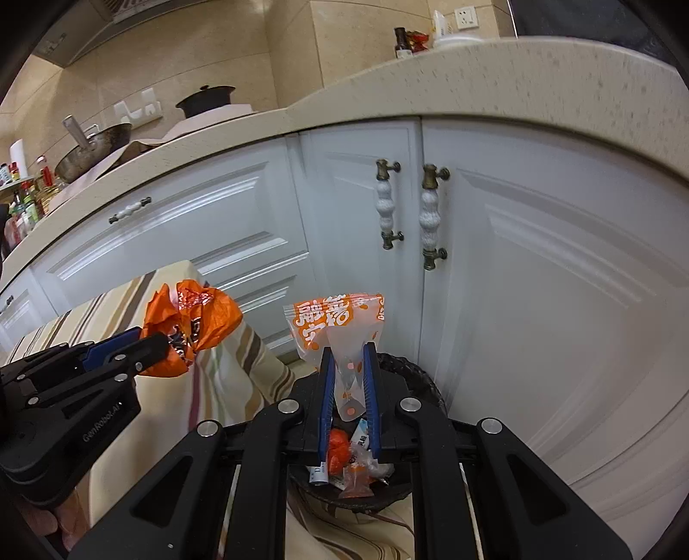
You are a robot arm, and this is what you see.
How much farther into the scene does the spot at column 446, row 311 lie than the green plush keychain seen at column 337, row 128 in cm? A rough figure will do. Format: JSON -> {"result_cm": null}
Please tell me the depth of the orange bag seen at column 190, row 318 as seen from the camera. In cm, please. A rough figure will do. Format: JSON -> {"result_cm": 16}
